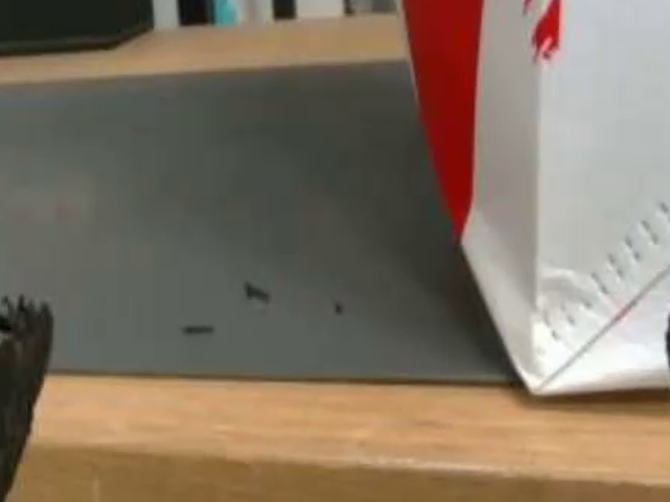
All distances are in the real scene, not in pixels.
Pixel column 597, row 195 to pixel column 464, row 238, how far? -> 45 millimeters
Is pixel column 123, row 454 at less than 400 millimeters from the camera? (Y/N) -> Y
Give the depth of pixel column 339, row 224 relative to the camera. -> 338 millimeters
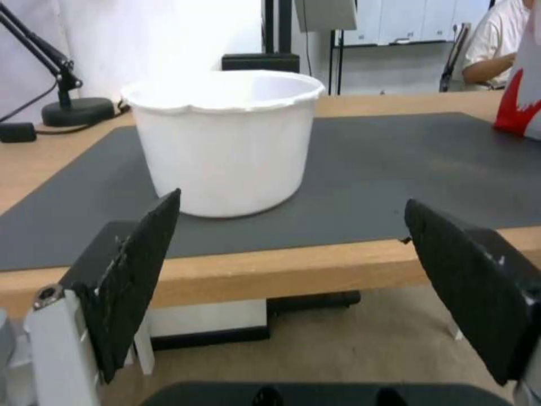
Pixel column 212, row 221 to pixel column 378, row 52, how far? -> 3183 millimeters
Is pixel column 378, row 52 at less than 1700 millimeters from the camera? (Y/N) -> N
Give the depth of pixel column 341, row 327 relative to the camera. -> 1198 millimeters
